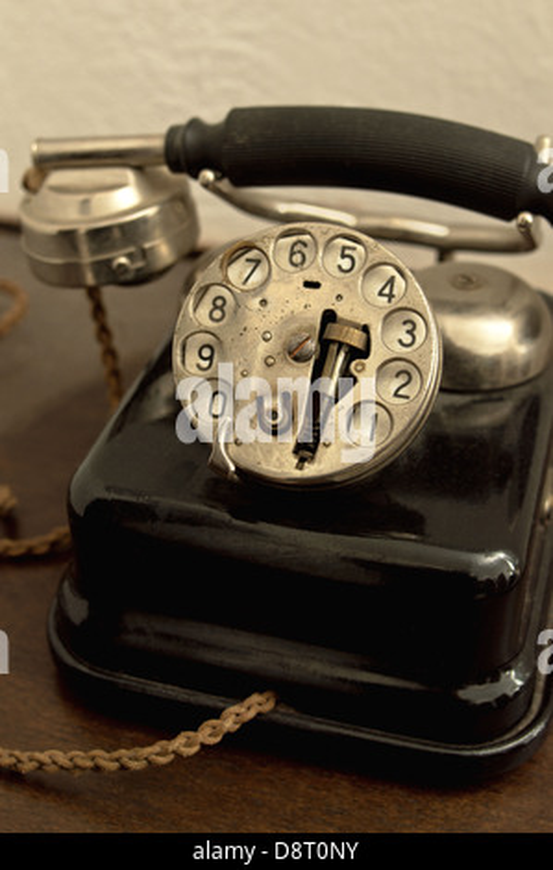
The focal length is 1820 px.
grip width for the metal dial plate	3 in
lens-to-metal dial plate distance	20 in
